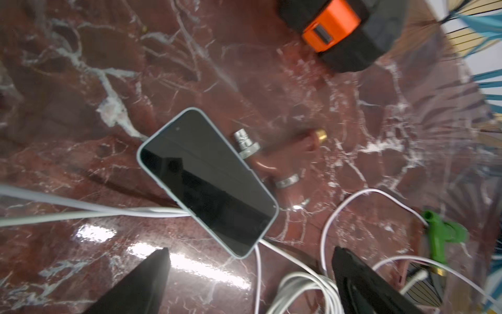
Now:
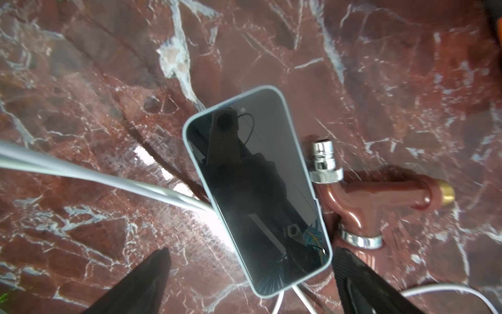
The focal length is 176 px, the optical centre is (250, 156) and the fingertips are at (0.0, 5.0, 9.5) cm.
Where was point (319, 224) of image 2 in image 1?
[261, 187]
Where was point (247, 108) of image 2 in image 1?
[180, 126]
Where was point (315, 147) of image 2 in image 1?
[235, 135]
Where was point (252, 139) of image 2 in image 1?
[191, 145]
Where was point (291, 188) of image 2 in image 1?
[232, 169]
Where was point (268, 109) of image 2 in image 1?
[195, 122]
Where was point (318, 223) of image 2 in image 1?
[260, 187]
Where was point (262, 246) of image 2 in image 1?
[229, 220]
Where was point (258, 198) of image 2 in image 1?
[213, 186]
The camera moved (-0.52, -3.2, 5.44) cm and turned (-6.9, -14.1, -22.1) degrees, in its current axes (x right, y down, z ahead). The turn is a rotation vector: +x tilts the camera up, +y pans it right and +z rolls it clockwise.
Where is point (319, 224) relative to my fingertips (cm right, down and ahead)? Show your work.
Same point in image 1: (261, 187)
Lens distortion: small
Without the rotation = (261, 187) rotated by (6.9, 14.1, 22.1) degrees = (296, 177)
Parallax in y = 177 - 224 = -47 px
Pixels from centre = 177 - 156 = 21 px
Depth = (focal length × move down - pixels from centre × move ahead) / parallax = (176 × (-3.2) - 21 × 5.44) / (-47) = (-563.2 - 114.24) / (-47) = -677.44 / (-47) = 14.4 cm
Right of the camera ≈ 5.6 cm
Down from the camera ≈ 5.2 cm
Offset = (right, down, depth) - fingertips = (5.6, 5.2, 14.4) - (0.0, 5.0, 9.5) = (5.6, 0.2, 4.9) cm
If I closed now, would that point be between the fingertips? no
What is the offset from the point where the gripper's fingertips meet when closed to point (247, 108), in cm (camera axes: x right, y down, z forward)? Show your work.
Same point in image 1: (180, 126)
Lens distortion: small
Without the rotation = (180, 126) rotated by (6.9, 14.1, 22.1) degrees = (244, 91)
Parallax in y = 91 - 108 = -17 px
Pixels from centre = 91 - 156 = -65 px
Depth = (focal length × move down - pixels from centre × move ahead) / parallax = (176 × (-3.2) - (-65) × 5.44) / (-17) = (-563.2 - (-353.6)) / (-17) = -209.6 / (-17) = 12.3 cm
Right of the camera ≈ -0.2 cm
Down from the camera ≈ -3.1 cm
Offset = (right, down, depth) - fingertips = (-0.2, -3.1, 12.3) - (0.0, 5.0, 9.5) = (-0.2, -8.1, 2.8) cm
If I closed now, would that point be between the fingertips? no
